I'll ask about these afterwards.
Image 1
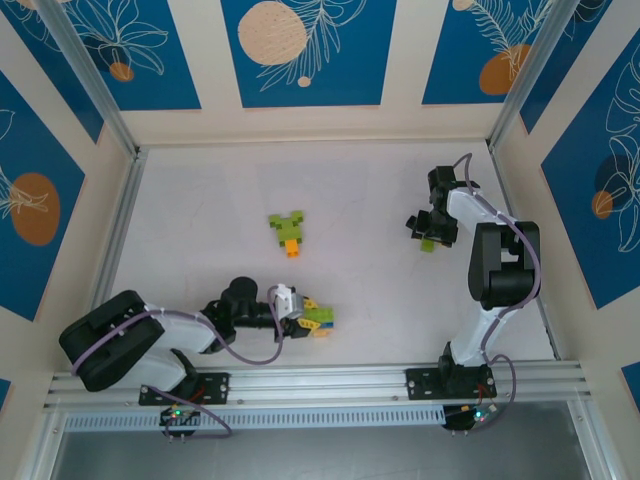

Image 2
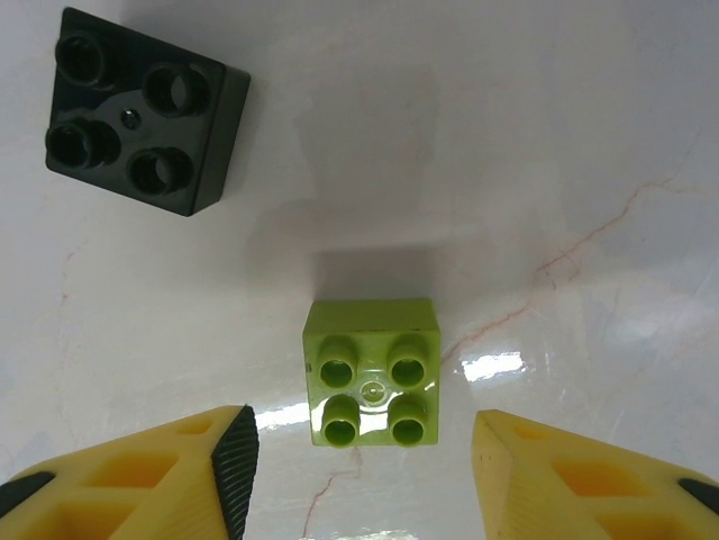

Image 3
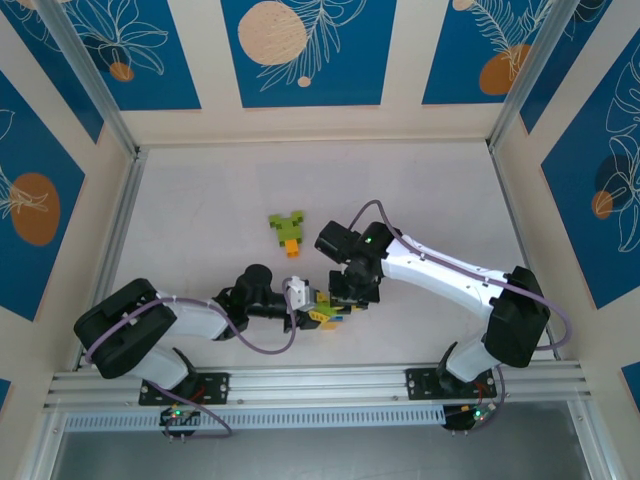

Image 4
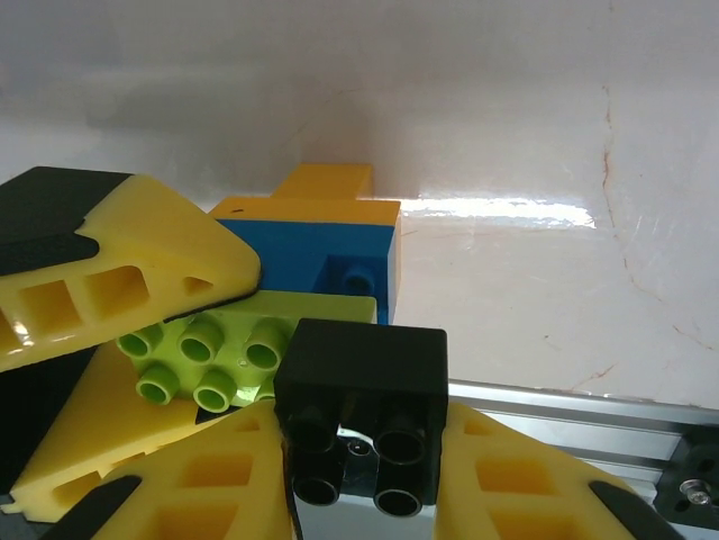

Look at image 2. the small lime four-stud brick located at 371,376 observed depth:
10.2 centimeters.
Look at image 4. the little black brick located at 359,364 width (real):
3.1 centimeters.
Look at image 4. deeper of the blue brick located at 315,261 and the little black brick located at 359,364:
The blue brick.
